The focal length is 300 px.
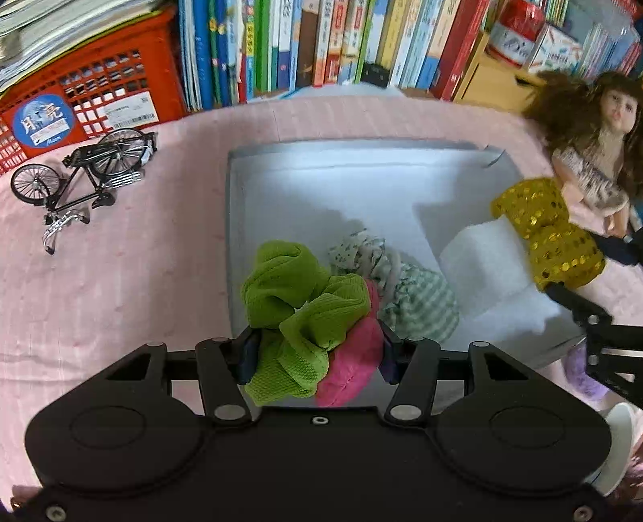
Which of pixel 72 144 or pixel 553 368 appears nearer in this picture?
pixel 553 368

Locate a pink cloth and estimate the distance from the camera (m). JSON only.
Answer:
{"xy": [120, 261], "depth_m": 0.209}

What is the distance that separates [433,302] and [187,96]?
0.32 meters

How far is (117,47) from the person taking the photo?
0.18 m

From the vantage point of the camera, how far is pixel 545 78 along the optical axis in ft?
1.04

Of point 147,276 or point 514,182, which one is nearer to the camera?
point 147,276

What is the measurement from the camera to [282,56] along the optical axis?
298 millimetres

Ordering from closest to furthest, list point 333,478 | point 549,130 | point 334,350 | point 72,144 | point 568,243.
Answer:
point 333,478, point 334,350, point 568,243, point 72,144, point 549,130

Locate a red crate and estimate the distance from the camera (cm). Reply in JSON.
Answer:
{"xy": [93, 96], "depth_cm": 21.7}

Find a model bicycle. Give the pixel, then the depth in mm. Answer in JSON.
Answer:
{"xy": [84, 172], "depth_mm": 236}

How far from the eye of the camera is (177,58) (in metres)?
0.23

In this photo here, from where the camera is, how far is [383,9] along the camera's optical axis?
0.27 metres

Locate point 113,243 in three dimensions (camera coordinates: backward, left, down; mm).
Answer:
(-215, 179, -8)

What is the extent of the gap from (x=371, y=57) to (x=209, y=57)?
0.688ft

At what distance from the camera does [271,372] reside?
12.3 centimetres

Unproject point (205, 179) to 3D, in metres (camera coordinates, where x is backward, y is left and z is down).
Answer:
(-0.253, 0.103, -0.067)

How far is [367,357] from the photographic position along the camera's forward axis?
118 millimetres

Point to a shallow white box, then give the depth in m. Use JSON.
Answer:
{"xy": [321, 188], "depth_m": 0.257}

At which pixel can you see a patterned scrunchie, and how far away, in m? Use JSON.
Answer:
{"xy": [361, 250], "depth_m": 0.194}

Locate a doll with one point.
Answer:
[594,152]

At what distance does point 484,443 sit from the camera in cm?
4.4

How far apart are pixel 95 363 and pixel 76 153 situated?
0.677 ft

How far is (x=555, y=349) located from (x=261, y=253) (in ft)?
0.86
